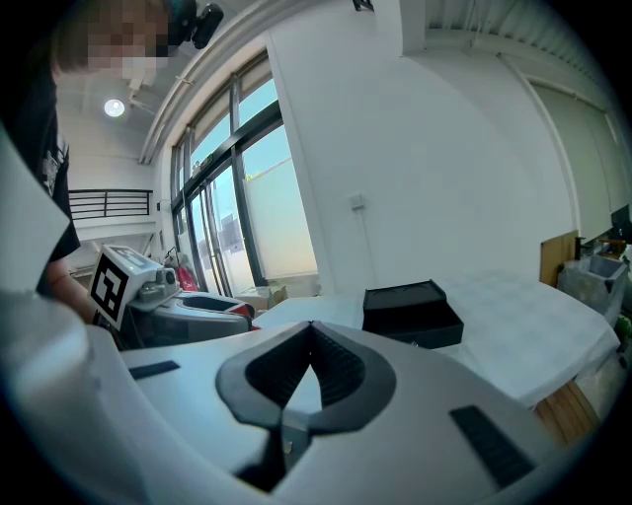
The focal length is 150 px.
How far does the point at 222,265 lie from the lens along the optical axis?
195.8 centimetres

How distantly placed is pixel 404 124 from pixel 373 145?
0.25m

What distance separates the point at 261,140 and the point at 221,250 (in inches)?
61.06

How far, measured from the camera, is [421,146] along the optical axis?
68.3cm

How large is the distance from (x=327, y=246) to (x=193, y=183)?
259.4cm

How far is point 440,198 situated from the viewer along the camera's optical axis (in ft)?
2.27

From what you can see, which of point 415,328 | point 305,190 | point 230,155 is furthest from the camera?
point 230,155

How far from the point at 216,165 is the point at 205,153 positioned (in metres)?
0.74

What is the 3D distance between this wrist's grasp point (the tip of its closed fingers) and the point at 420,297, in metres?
0.42

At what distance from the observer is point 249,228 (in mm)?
1661

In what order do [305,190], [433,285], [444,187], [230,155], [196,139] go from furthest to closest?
1. [196,139]
2. [230,155]
3. [305,190]
4. [444,187]
5. [433,285]

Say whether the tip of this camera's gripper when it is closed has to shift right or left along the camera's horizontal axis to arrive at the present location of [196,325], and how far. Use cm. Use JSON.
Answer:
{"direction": "left", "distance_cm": 10.7}

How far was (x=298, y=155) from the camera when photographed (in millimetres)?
988

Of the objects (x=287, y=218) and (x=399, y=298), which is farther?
(x=287, y=218)

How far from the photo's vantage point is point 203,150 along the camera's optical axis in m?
2.04

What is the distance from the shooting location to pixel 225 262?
6.370 ft

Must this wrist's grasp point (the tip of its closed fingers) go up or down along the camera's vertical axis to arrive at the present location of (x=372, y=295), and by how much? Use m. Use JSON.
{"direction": "down", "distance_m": 0.108}

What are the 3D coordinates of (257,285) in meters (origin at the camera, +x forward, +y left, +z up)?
(1.704, 0.698, -0.435)

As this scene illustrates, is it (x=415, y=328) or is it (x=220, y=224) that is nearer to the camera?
(x=415, y=328)

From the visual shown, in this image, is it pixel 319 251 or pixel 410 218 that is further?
pixel 319 251

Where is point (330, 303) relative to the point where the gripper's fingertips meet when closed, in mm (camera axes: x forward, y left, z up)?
(575, -77, -202)

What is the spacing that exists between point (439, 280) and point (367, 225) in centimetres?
56.6

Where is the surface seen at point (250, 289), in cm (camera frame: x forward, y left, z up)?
(145.3, 67.4, -41.7)

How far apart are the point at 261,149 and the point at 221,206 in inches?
37.38

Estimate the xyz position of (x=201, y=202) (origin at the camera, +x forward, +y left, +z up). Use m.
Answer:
(1.990, 1.803, 0.745)

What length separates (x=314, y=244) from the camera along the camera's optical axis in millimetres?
1023

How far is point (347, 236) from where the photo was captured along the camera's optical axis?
0.94 meters
